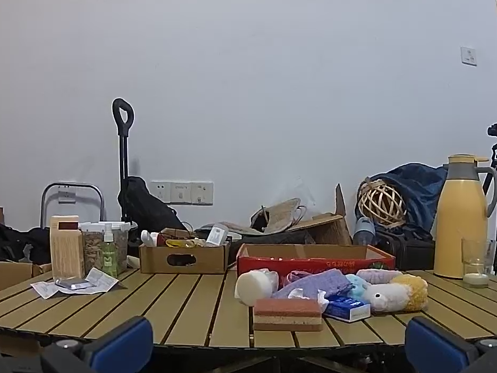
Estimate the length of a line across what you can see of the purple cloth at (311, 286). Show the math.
Real span ≈ 13.4 cm
Edges: (274, 294), (347, 279)
Span in the image = √((347 − 274)² + (294 − 279)²) = 75 px
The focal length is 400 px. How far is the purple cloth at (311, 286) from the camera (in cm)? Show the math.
Depth = focal length × real span / span in the image = 400 × 13.4 / 75 = 71.5 cm
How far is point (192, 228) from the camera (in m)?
1.577
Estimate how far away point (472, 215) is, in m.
0.895
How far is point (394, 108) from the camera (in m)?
1.616
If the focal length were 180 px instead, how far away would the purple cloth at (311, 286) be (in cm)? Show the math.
Depth = focal length × real span / span in the image = 180 × 13.4 / 75 = 32.2 cm
